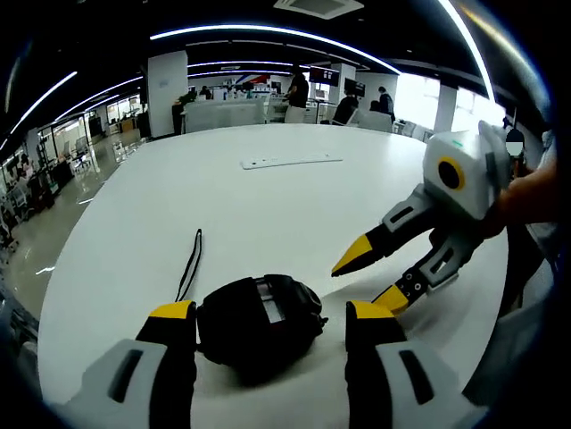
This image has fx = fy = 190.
**Question:** When you look at this picture and think about how far things are from the camera, which would you say is nearer, point [389, 115] or the counter seen at [268, 205]?
**Answer:** the counter seen at [268, 205]

**Question:** Give me the depth of the tape measure seen at [260, 321]. Give it in cm.
**Answer:** approx. 8.7cm

**Question:** How far does the camera sit from point [348, 71] (cm)?
**Answer:** approx. 482.8cm

**Question:** Judging by depth only, is point [191, 198] nearer to the viewer than point [166, 142]?
**Answer:** yep

